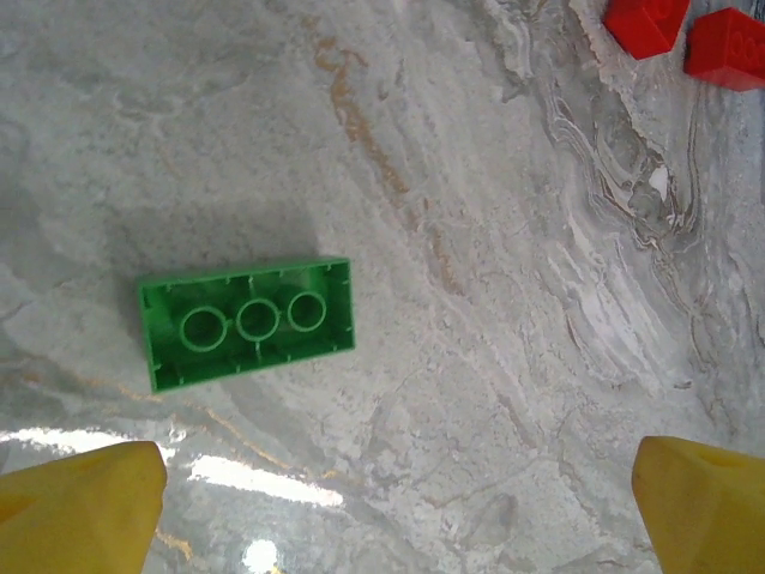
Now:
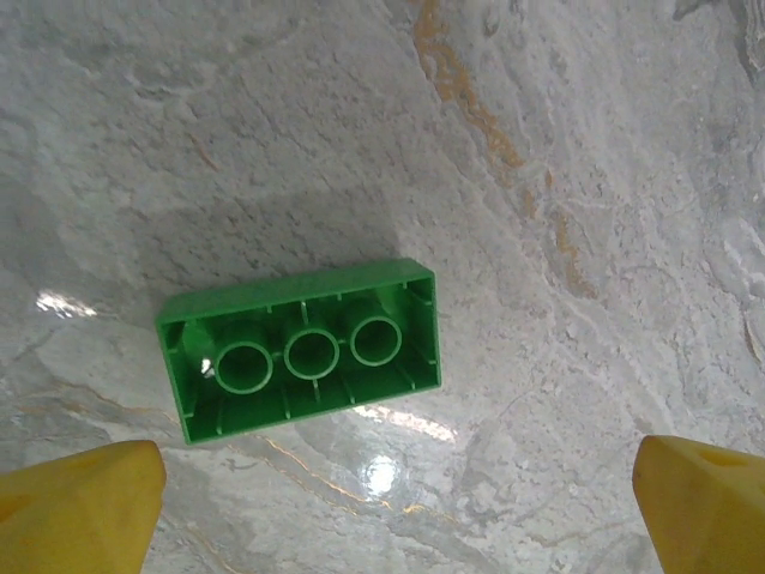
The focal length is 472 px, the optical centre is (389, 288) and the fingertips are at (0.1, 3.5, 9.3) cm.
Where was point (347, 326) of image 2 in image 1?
[283, 301]
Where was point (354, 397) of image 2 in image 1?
[290, 355]
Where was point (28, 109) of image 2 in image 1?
[26, 117]
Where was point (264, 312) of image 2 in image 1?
[222, 283]
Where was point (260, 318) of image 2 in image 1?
[216, 291]
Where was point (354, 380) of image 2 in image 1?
[288, 346]
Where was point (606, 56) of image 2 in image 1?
[461, 121]
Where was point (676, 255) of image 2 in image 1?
[517, 265]
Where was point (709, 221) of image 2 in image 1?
[536, 241]
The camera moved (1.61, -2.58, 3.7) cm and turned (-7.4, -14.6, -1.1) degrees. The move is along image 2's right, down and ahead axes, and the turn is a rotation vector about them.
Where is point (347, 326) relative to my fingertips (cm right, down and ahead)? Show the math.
Same point in image 1: (283, 301)
Lens distortion: small
With the camera's turn undone = (283, 301) rotated by (7.4, 14.6, 1.1) degrees = (405, 239)
Shift in y = 239 - 326 = -87 px
Pixels from centre = 239 - 288 = -49 px
Depth = (focal length * move down - pixels from centre * move ahead) / shift = (472 * (-2.58) - (-49) * 3.7) / (-87) = (-1217.76 - (-181.3)) / (-87) = -1036.46 / (-87) = 11.9 cm
Right of the camera = (x - centre x) * depth / focal length = (347 - 389) * 11.9 / 472 = -1.1 cm
Down from the camera = (y - centre y) * depth / focal length = (326 - 288) * 11.9 / 472 = 1.0 cm
From the fingertips = (right, down, depth) - fingertips = (-1.1, 1.0, 11.9) - (0.1, 3.5, 9.3) = (-1.2, -2.5, 2.6) cm
Between the fingers? no
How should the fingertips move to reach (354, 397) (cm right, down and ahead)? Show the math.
Same point in image 1: (290, 355)
Lens distortion: small
With the camera's turn undone = (290, 355) rotated by (7.4, 14.6, 1.1) degrees = (412, 292)
Shift in y = 292 - 397 = -105 px
Pixels from centre = 292 - 288 = 4 px
Depth = (focal length * move down - pixels from centre * move ahead) / shift = (472 * (-2.58) - 4 * 3.7) / (-105) = (-1217.76 - 14.8) / (-105) = -1232.56 / (-105) = 11.7 cm
Right of the camera = (x - centre x) * depth / focal length = (354 - 389) * 11.7 / 472 = -0.9 cm
Down from the camera = (y - centre y) * depth / focal length = (397 - 288) * 11.7 / 472 = 2.7 cm
From the fingertips = (right, down, depth) - fingertips = (-0.9, 2.7, 11.7) - (0.1, 3.5, 9.3) = (-1.0, -0.8, 2.4) cm
Between the fingers? no
